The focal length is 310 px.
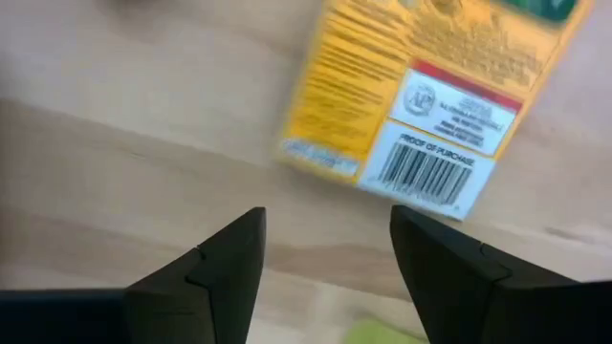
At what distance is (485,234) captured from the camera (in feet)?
0.428

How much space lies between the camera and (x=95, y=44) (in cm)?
11.0

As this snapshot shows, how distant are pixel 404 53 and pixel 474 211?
0.236ft

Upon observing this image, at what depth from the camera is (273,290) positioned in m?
0.143

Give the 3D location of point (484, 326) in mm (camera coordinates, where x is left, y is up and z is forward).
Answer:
(-38, -32, 65)

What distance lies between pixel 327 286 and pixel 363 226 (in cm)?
3.4

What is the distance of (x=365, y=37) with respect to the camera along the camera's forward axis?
0.097 metres

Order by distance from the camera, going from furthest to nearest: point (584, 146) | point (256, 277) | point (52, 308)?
1. point (584, 146)
2. point (256, 277)
3. point (52, 308)

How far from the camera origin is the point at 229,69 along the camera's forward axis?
4.37 inches

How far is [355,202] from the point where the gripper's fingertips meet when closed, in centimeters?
2.2

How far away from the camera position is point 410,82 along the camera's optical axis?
101 millimetres

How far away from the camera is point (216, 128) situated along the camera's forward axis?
119mm

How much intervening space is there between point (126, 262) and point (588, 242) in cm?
20.0

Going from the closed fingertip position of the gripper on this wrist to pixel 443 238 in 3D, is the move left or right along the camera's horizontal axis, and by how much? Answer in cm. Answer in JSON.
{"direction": "right", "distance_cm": 2.6}

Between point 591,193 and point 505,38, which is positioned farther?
point 591,193

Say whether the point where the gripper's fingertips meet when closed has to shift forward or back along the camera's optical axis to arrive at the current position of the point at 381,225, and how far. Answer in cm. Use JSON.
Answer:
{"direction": "forward", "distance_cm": 2.1}

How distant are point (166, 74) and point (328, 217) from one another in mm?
82

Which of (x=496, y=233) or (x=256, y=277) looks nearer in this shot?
(x=256, y=277)

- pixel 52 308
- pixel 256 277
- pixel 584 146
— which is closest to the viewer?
pixel 52 308

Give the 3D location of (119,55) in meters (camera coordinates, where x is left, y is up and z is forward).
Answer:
(0.067, 0.042, 0.111)

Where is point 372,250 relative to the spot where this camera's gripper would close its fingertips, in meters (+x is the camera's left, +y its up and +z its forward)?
(-0.018, -0.015, 0.026)

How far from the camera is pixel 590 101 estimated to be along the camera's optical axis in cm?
11.1

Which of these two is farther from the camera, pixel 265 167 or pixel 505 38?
pixel 265 167

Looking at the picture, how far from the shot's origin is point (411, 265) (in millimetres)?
97

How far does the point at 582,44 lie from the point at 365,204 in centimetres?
9.2

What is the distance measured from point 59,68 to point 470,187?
0.514 feet

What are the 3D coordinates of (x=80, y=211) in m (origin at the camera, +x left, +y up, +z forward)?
(0.096, -0.017, 0.132)
